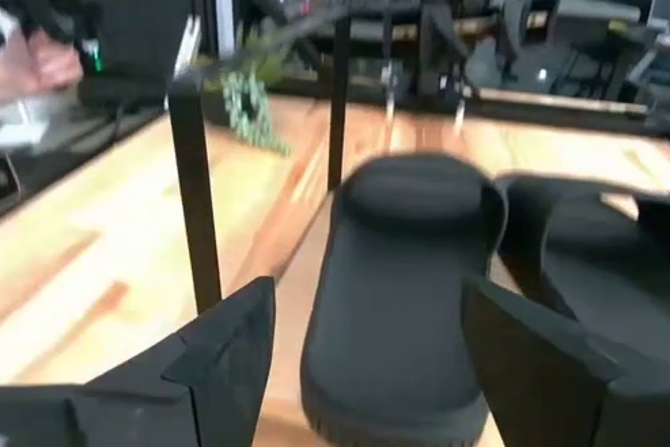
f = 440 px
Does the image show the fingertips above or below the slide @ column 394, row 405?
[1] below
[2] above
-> 2
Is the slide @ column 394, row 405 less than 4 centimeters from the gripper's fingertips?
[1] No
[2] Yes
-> 1
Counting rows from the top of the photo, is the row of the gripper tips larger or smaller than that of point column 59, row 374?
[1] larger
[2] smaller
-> 2
